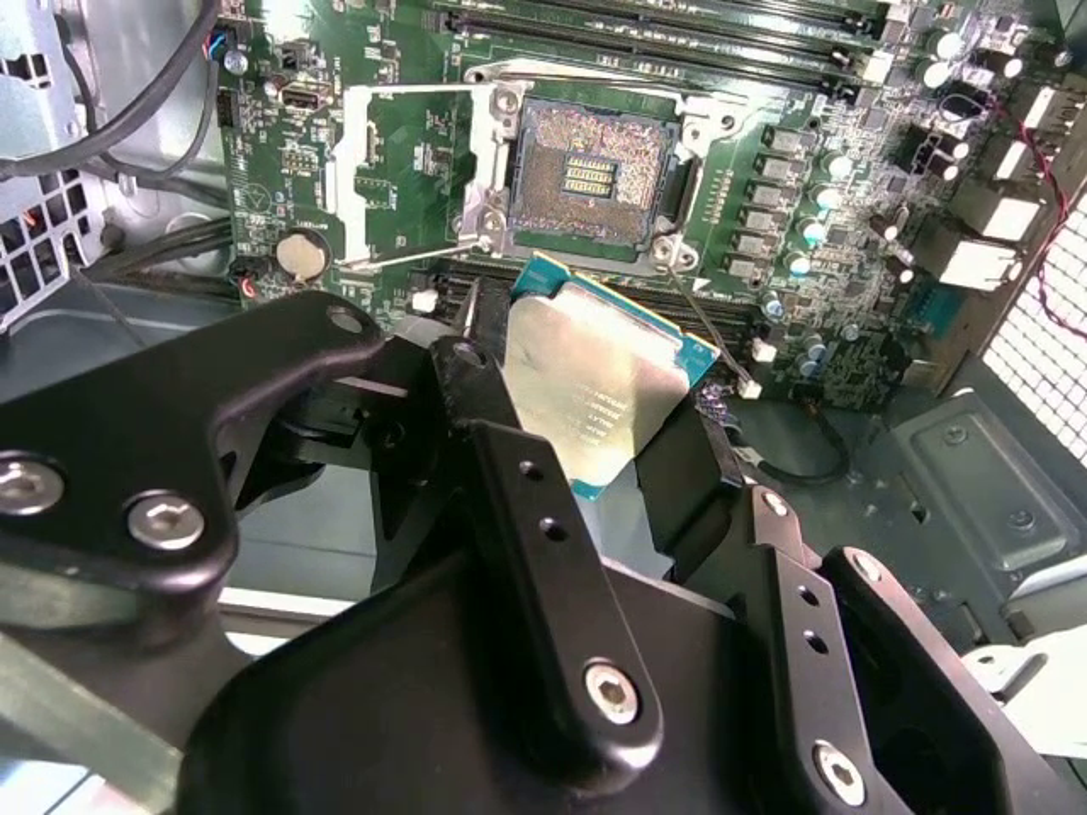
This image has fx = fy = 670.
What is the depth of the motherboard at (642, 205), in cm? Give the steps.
Physical size: about 30.9 cm
Edge pixels: (231, 205), (1045, 205)
Size in the image = 1045 - 231 = 814 px
Depth = focal length * physical size / size in the image = 670 * 30.9 / 814 = 25.4 cm
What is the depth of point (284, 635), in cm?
19.3
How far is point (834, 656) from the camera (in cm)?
8.3
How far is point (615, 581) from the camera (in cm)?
8.6
